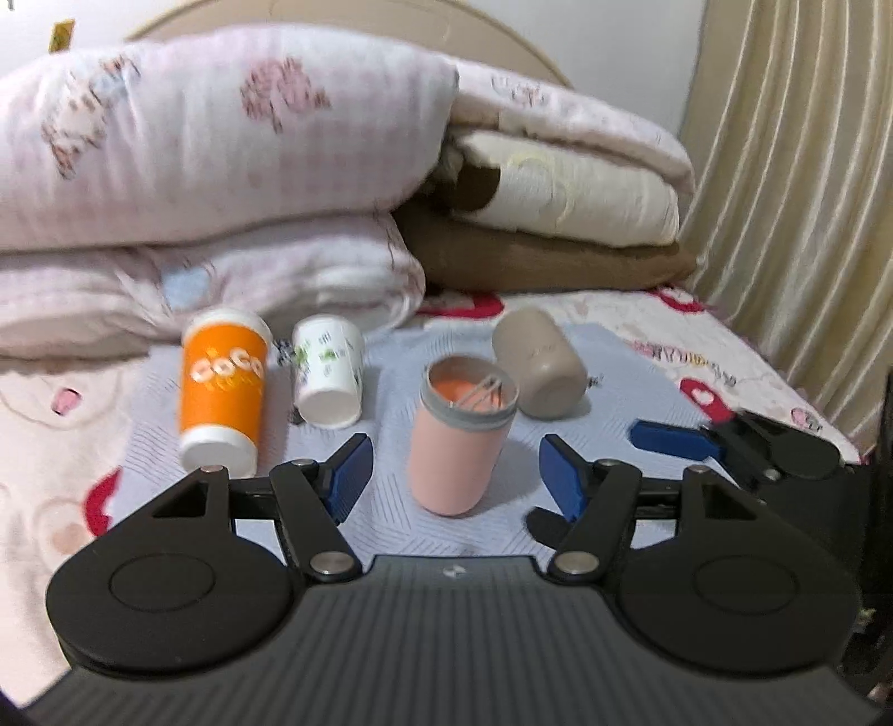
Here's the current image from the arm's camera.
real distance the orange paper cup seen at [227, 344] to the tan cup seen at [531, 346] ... 0.271 m
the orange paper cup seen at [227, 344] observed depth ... 0.300 m
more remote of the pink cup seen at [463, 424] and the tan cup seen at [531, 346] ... The tan cup
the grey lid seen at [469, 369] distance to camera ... 0.267 m
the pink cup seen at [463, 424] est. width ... 0.056 m
